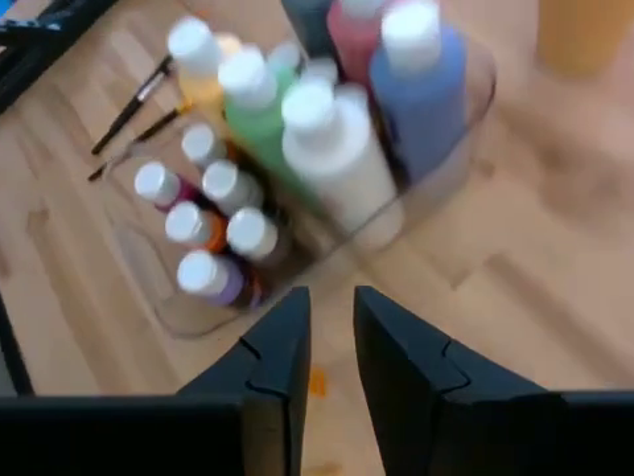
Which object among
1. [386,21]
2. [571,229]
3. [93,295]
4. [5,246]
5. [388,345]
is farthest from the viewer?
[5,246]

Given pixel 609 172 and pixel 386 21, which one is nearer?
pixel 386 21

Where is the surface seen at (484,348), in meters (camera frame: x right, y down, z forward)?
(0.116, 0.077, 0.303)

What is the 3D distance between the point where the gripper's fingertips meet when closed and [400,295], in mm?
230

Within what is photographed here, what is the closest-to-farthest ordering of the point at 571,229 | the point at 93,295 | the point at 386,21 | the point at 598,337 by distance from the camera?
the point at 386,21 < the point at 598,337 < the point at 571,229 < the point at 93,295

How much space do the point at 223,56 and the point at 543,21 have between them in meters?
0.240

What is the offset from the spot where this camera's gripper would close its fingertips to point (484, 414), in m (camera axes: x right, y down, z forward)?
(0.014, 0.003, -0.058)

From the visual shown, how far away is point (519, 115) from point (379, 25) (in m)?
0.167

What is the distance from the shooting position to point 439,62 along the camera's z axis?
211mm

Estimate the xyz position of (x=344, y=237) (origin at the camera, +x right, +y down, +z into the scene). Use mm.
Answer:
(22, -1, 359)

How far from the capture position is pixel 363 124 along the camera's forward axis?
0.222 meters

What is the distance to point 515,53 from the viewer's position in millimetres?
358

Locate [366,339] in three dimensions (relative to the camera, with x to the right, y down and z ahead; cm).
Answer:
(1.1, 2.2, 9.5)

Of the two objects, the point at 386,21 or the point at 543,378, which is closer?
the point at 386,21

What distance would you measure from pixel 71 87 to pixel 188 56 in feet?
1.271

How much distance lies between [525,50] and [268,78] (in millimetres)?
246

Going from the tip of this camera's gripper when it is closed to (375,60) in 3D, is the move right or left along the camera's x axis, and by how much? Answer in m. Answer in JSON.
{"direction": "right", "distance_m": 0.026}

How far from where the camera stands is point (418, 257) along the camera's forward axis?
33.5cm

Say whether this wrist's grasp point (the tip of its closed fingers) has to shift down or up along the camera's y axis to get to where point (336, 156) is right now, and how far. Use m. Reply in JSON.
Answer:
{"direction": "up", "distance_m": 0.059}

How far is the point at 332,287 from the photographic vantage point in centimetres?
34.9

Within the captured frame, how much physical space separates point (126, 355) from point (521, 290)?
0.339 metres

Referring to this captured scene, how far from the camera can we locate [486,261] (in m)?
0.319

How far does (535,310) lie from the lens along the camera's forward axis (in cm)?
30.0

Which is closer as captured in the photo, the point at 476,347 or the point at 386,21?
the point at 386,21

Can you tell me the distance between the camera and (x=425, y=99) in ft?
0.716

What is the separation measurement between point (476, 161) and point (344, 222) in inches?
5.17

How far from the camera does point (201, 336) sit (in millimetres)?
373
